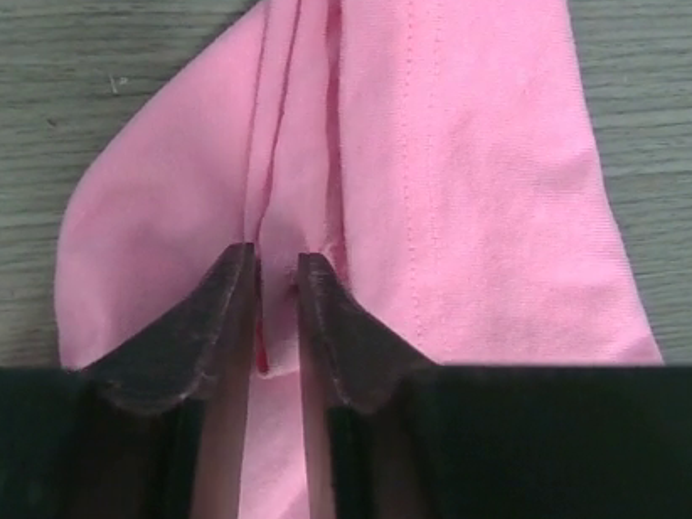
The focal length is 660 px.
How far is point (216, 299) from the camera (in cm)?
11.0
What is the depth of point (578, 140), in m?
0.151
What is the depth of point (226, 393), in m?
0.086
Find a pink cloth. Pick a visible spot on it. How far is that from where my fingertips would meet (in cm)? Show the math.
Where the fingertips would meet: at (273, 269), depth ≈ 14.9 cm
Pink cloth: at (386, 118), depth ≈ 13.9 cm
Ahead = object depth - fingertip depth = 13.9 - 14.9 = -1.0 cm
Right of the fingertips ≈ 2.4 cm
Down from the fingertips ≈ -3.3 cm
Straight-line distance = √(ahead² + right² + down²) = √((-1.0)² + 2.4² + (-3.3)²) = 4.2 cm
